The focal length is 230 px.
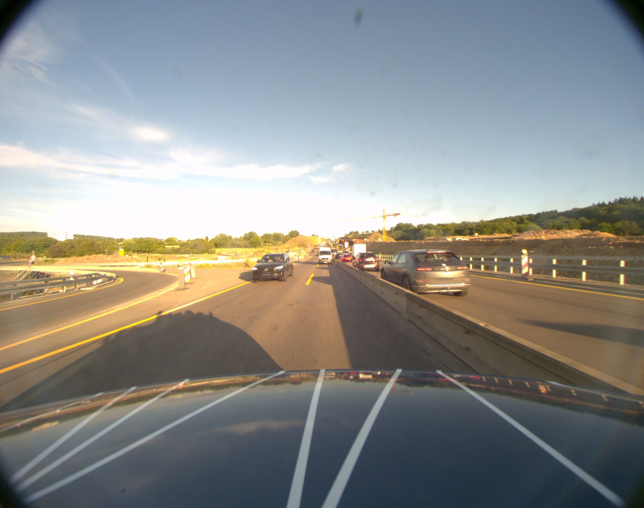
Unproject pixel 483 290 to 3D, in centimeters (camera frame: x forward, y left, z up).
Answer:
(580, -411, -88)

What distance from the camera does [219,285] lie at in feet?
44.7

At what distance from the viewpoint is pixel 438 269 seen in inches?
239

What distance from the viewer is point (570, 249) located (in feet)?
58.1

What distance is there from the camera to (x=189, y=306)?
8.14 metres

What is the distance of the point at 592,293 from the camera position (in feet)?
26.3

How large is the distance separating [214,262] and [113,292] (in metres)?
38.2

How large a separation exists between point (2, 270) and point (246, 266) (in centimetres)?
3758

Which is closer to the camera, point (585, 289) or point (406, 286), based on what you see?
point (406, 286)

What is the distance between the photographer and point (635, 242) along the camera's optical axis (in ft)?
48.9

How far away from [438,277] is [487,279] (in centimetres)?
122

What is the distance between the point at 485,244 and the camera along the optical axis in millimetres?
28440

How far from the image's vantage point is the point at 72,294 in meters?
12.4

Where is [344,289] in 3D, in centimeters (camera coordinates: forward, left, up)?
(1059, -101, -153)

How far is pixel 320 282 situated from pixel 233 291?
4816mm

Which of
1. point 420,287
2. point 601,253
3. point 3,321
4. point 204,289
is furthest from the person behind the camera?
point 601,253

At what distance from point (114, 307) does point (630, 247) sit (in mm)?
28307

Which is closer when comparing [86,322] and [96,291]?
[86,322]

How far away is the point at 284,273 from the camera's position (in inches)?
524

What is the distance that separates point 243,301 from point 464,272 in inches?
287

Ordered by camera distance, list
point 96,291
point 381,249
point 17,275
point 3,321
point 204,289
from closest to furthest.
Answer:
1. point 3,321
2. point 204,289
3. point 96,291
4. point 17,275
5. point 381,249

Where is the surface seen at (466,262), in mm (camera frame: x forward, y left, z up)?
(6111, -3880, -165)

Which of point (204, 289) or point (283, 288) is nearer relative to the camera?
point (283, 288)
